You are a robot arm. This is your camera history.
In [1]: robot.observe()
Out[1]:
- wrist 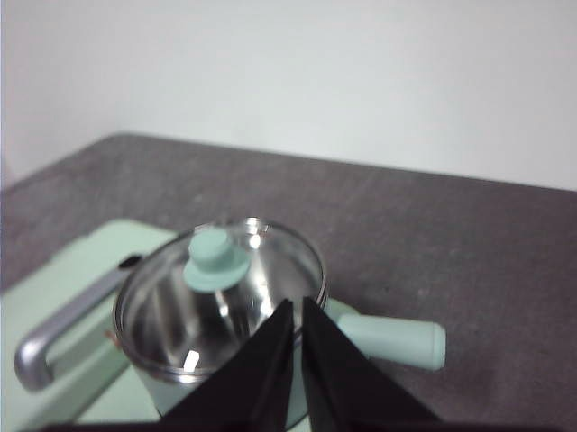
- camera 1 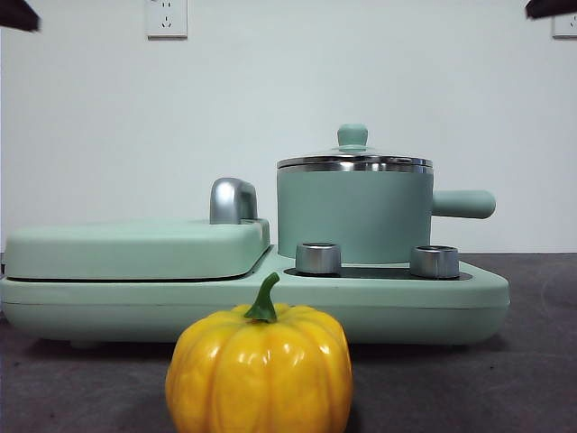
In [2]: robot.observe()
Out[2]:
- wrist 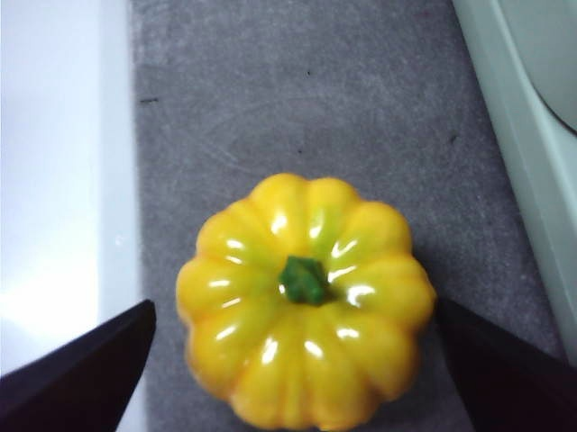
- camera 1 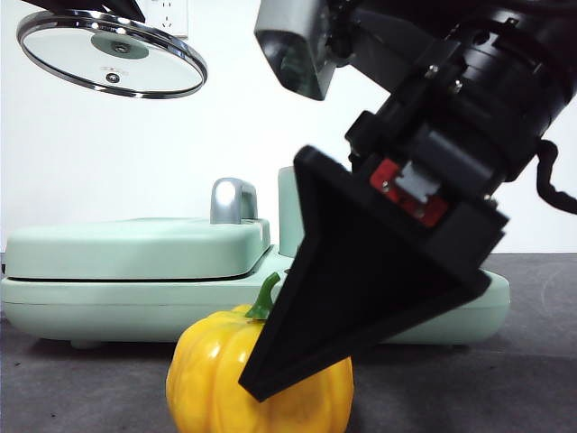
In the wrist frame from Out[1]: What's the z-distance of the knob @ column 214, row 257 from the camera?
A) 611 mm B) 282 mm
B
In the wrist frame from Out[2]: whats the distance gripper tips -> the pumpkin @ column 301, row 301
14 mm
